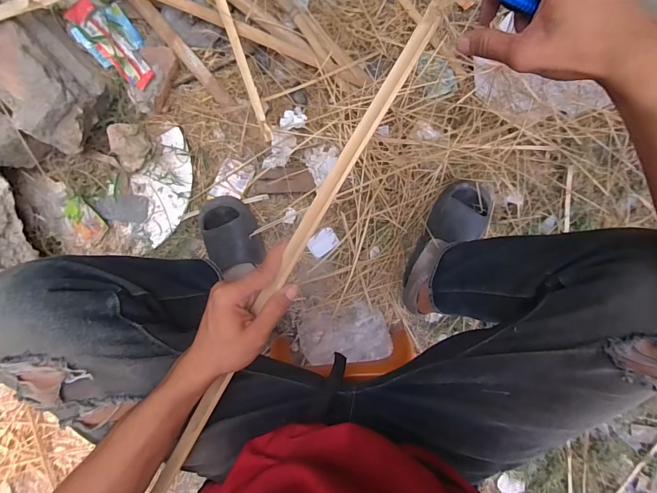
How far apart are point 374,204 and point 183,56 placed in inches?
19.54

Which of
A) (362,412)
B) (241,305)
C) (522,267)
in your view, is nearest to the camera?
(241,305)

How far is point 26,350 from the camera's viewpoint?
321mm

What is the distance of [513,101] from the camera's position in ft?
2.44

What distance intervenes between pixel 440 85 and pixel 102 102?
0.70 metres

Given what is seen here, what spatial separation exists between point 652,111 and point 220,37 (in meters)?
0.75

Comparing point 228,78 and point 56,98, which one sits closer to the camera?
point 56,98

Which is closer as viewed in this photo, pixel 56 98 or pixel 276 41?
pixel 56 98

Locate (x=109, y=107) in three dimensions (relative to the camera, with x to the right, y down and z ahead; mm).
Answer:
(-454, -288, 737)

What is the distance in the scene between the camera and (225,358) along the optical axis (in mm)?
353

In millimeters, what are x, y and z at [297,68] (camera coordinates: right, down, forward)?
(-66, -382, 764)

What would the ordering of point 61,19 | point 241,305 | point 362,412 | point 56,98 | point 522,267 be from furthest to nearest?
point 61,19 → point 56,98 → point 362,412 → point 522,267 → point 241,305

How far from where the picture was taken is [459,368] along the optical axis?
43.6 centimetres

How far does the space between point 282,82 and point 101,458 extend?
71.2 cm

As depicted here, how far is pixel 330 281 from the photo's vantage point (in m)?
0.81

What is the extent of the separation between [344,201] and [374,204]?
74 mm

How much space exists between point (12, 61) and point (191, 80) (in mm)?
295

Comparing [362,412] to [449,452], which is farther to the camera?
[362,412]

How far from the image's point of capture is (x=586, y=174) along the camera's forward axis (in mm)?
749

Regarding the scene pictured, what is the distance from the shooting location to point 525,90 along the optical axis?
2.352ft

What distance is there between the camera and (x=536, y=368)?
36.7cm

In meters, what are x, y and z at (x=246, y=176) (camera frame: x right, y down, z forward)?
(-0.185, -0.158, 0.800)

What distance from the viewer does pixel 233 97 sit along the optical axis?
0.77 metres
